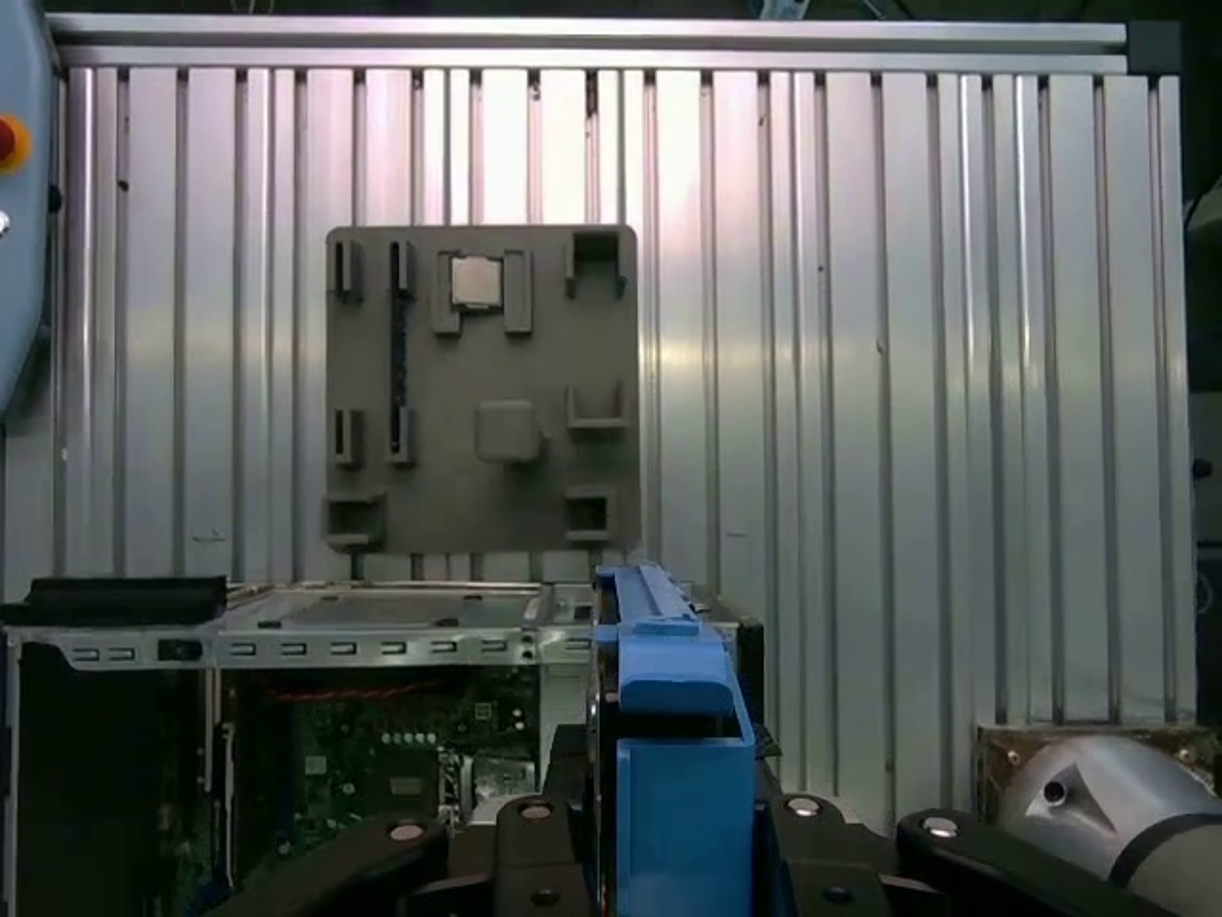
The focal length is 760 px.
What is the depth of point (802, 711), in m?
0.516
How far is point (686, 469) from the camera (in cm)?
51.8
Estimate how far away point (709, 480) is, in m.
0.518
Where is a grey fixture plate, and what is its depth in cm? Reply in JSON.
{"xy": [478, 430], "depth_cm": 36.9}
